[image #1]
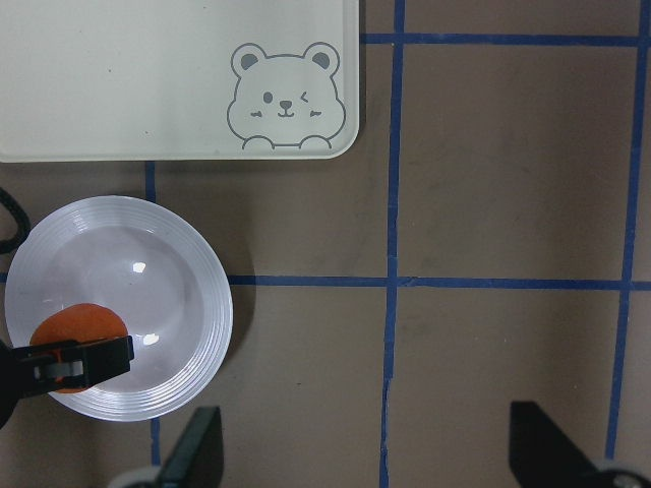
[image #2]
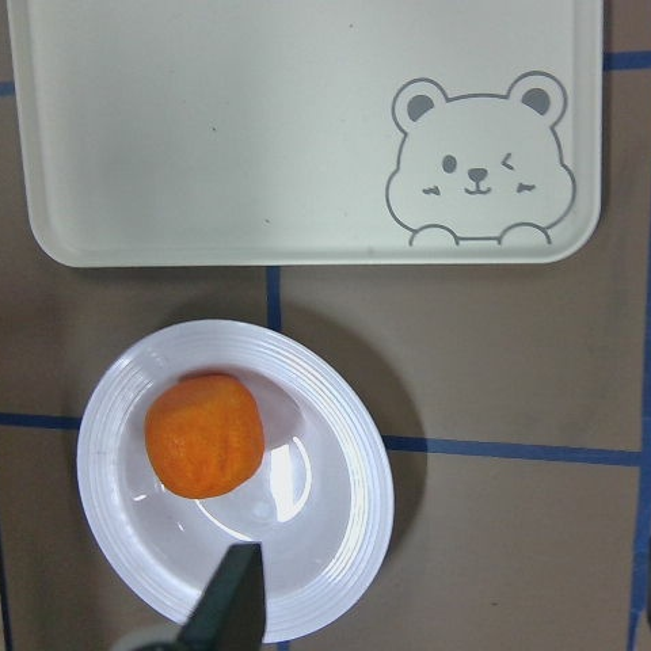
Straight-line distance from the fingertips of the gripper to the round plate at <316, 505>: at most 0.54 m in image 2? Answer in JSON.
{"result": true}
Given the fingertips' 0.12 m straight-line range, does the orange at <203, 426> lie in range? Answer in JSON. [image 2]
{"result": false}
